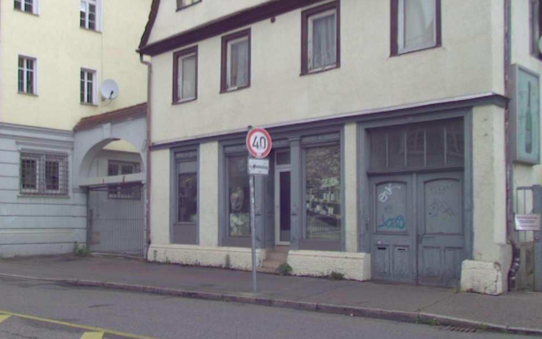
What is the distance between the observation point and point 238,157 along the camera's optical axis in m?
15.6

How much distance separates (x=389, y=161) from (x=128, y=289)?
6315mm

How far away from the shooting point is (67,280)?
12825 mm

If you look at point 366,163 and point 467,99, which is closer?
point 467,99

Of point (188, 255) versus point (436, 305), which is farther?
point (188, 255)

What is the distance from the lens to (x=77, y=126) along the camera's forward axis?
20105 mm

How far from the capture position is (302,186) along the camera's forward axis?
14.1 meters

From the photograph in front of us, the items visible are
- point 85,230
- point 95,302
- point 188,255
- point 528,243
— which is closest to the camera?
point 95,302

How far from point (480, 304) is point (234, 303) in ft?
13.7

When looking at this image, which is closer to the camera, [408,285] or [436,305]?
[436,305]

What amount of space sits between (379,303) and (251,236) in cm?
570

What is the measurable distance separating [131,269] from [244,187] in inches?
154

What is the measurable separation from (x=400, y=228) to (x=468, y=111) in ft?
8.81

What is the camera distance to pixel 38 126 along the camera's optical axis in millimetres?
19072

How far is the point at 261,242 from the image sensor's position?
14.6 metres

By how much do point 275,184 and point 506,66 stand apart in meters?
5.85

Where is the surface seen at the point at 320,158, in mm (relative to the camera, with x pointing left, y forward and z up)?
(-1128, 13923, 244)

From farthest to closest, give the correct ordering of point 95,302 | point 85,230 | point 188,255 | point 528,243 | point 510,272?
point 85,230 → point 188,255 → point 528,243 → point 510,272 → point 95,302

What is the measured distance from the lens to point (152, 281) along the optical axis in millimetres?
12480

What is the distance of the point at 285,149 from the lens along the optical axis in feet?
49.4

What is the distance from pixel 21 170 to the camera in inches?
743

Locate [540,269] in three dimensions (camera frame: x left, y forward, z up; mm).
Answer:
(-5467, 12534, -2037)

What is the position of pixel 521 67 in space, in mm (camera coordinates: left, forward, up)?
(-4813, 12127, 1925)
